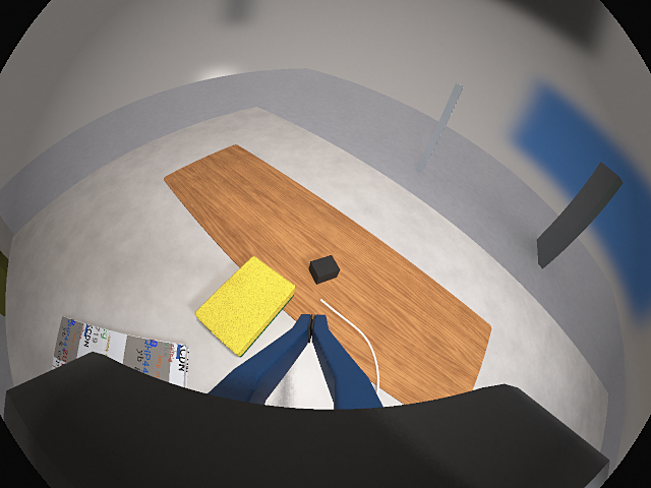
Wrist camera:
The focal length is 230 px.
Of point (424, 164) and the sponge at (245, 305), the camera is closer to the sponge at (245, 305).
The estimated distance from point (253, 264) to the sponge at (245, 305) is 56 mm.
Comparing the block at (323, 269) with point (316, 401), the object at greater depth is the block at (323, 269).
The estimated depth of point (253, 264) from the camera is 281 mm.
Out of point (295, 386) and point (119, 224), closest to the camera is point (295, 386).
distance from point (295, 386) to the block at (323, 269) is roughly 155 mm
